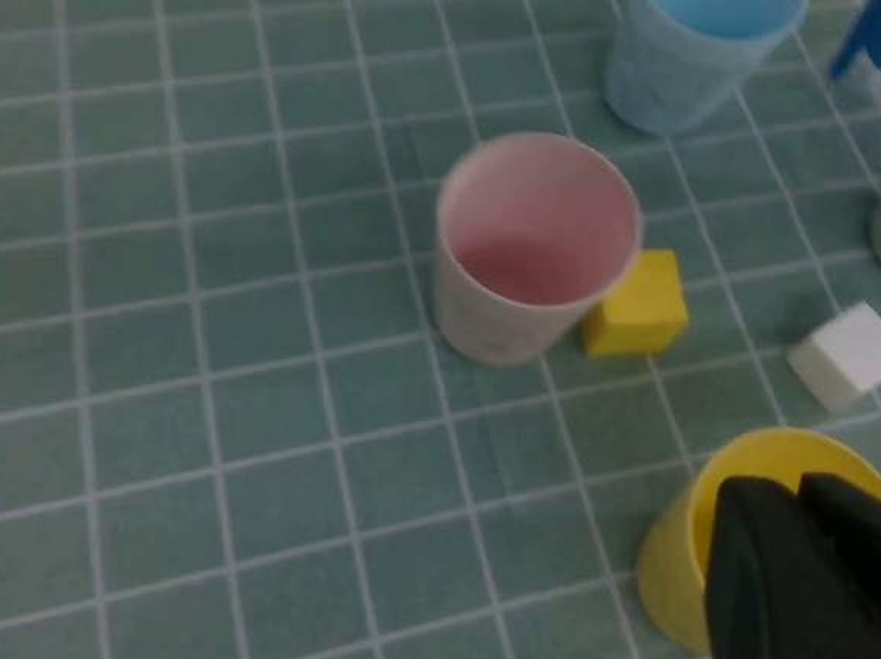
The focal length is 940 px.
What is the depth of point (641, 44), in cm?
44.3
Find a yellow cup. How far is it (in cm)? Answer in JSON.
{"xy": [672, 559], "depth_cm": 33.2}
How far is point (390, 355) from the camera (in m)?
0.418
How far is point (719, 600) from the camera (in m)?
0.113
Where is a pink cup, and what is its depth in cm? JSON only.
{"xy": [539, 215], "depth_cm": 39.6}
